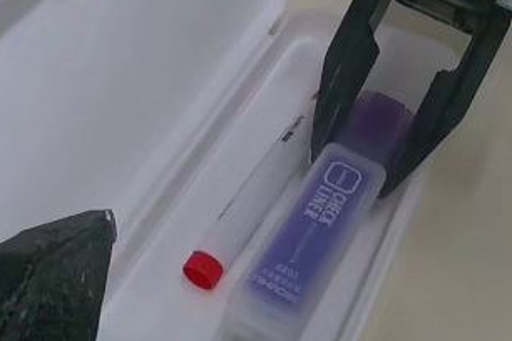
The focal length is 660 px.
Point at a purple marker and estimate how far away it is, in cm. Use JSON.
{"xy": [278, 293], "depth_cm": 20.9}
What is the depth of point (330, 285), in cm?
23.9
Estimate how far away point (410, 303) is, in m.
0.236
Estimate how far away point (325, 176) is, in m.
0.235
